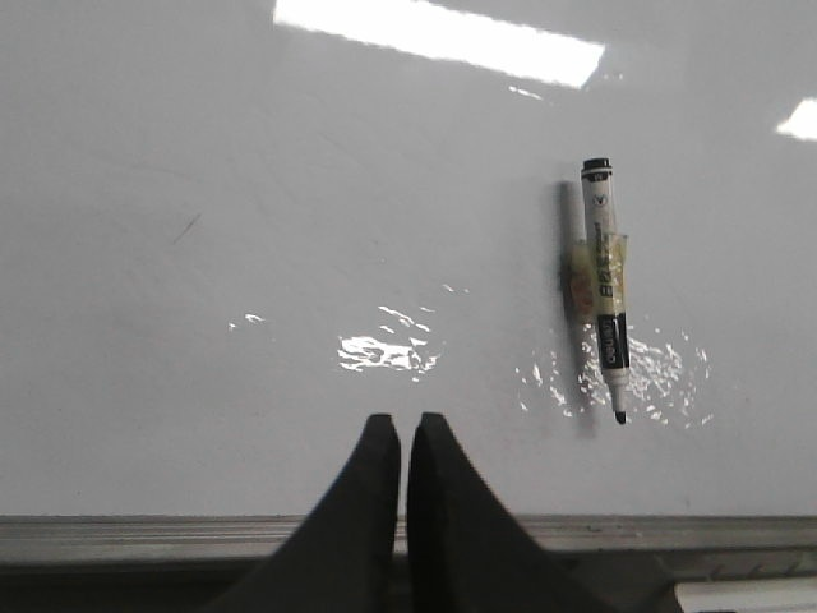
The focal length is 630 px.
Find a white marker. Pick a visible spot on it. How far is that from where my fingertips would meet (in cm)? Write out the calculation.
Where the fingertips would meet: at (407, 460), depth ≈ 11.6 cm
White marker: at (605, 243), depth ≈ 31.1 cm
Forward = object depth − fingertip depth = 31.1 − 11.6 = 19.5 cm
Right of the fingertips ≈ 9.7 cm
Down from the fingertips ≈ -5.2 cm
Total distance = √(forward² + right² + down²) = √(19.5² + 9.7² + (-5.2)²) = 22.4 cm
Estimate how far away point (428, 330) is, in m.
0.31
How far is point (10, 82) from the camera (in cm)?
25.3
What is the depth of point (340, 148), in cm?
29.7
